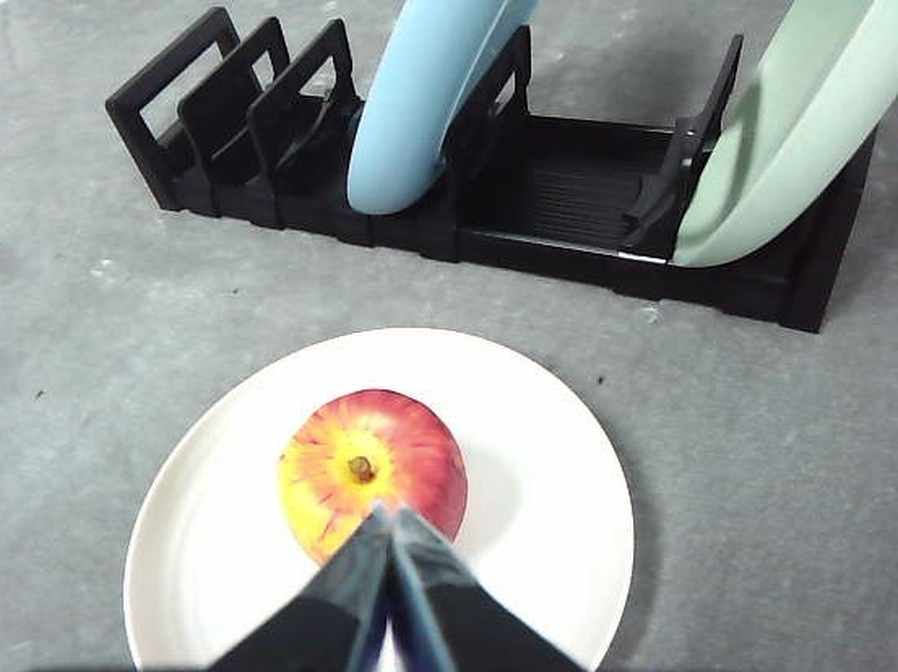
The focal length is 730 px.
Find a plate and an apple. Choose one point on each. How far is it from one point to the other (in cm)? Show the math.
Plate: pixel (213, 560), depth: about 31.4 cm
Apple: pixel (372, 445), depth: about 26.4 cm
Difference in the image plane: about 8.7 cm
Depth difference = 31.4 - 26.4 = 5.0 cm
Straight-line distance = sqrt(difference in the image plane^2 + depth difference^2) = sqrt(8.7^2 + 5.0^2) = 10.0 cm
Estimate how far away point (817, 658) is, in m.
0.250
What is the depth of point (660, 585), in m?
0.277
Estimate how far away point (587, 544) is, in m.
0.278
